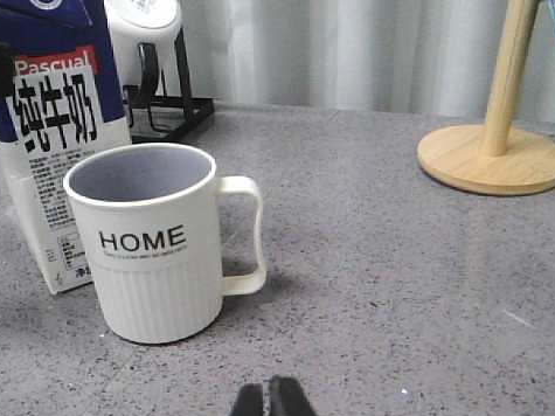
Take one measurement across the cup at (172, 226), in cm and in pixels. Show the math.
Real span ≈ 11.5 cm
Endpoints: (148, 144), (203, 327)
Span in pixels = √((203 - 148)² + (327 - 144)²) = 191 px
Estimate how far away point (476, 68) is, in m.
0.627
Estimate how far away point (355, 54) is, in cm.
66.0
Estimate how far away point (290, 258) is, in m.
0.415
